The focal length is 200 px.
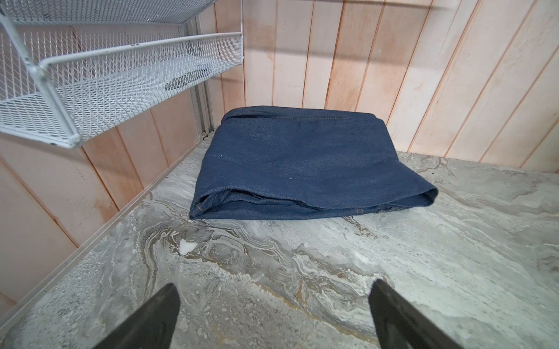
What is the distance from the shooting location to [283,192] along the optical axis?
0.813ft

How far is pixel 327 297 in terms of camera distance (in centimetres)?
18.8

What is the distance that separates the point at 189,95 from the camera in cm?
40.2

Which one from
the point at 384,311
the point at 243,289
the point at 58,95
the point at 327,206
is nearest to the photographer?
the point at 384,311

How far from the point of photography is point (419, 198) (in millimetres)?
273

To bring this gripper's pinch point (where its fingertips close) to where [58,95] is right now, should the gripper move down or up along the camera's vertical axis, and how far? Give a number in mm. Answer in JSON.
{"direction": "up", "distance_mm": 95}

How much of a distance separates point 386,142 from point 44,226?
483 millimetres

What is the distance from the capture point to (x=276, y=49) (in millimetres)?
382

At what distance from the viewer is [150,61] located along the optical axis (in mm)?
180

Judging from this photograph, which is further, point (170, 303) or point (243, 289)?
point (243, 289)

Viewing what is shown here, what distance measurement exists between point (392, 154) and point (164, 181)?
0.371 m

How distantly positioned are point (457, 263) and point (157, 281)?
1.058ft

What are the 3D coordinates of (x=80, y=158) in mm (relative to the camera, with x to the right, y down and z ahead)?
(-251, -25, 254)

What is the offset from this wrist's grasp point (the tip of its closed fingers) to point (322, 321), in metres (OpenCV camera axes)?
(0.042, 0.068, 0.078)

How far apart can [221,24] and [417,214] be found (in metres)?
0.456

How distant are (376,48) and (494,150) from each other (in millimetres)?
319

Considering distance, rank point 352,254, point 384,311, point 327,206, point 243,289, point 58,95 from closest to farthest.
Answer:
point 384,311, point 58,95, point 243,289, point 352,254, point 327,206

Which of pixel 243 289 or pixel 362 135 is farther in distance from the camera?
pixel 362 135

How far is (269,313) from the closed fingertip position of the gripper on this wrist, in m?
0.103

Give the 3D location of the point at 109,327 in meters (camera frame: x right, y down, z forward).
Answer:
(-0.140, 0.119, 0.166)

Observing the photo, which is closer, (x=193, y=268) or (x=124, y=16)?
(x=193, y=268)

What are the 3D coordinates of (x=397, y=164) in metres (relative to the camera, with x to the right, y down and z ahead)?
(0.191, -0.021, 0.302)

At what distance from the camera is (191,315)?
0.569ft

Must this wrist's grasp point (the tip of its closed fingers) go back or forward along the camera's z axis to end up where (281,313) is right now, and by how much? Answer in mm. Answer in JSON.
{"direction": "forward", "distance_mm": 82}

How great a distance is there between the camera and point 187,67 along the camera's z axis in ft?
0.784

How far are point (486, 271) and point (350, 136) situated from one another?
0.747ft

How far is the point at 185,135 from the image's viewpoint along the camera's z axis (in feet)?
1.365
